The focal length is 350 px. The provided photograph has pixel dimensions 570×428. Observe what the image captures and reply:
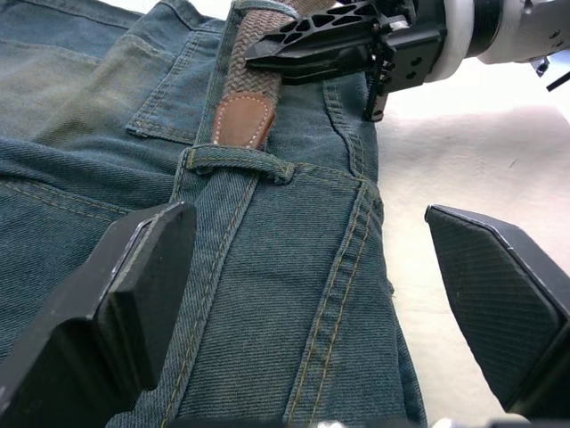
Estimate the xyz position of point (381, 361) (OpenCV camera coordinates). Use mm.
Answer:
(40, 61, 144)

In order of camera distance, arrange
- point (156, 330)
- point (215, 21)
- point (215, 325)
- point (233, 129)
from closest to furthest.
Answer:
point (156, 330)
point (215, 325)
point (233, 129)
point (215, 21)

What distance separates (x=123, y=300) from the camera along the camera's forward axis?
0.06m

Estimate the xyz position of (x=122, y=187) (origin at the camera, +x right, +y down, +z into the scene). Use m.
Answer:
(-0.083, -0.013, 0.178)

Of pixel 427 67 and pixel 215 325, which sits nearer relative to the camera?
pixel 215 325

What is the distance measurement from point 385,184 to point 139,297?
0.21 meters

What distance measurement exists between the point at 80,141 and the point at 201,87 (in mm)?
86

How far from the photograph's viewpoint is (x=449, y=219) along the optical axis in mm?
90

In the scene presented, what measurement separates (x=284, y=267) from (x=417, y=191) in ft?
0.43

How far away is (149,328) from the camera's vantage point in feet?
0.22

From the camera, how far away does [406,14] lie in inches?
7.52

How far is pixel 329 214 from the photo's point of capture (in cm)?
17.7

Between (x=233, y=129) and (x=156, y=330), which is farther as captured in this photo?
(x=233, y=129)

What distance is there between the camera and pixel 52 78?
0.793 feet

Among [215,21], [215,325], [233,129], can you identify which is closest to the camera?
[215,325]

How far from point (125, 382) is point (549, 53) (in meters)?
0.27

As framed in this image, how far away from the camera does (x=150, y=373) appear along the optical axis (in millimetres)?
68

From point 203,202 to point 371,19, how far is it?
0.14 m

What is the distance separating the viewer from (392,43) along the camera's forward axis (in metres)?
0.18

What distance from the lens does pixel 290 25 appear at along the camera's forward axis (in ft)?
0.67

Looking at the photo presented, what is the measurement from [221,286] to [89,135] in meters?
0.13

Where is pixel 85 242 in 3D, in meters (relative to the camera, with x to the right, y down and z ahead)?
(-0.093, 0.014, 0.164)

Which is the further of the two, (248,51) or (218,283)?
(248,51)
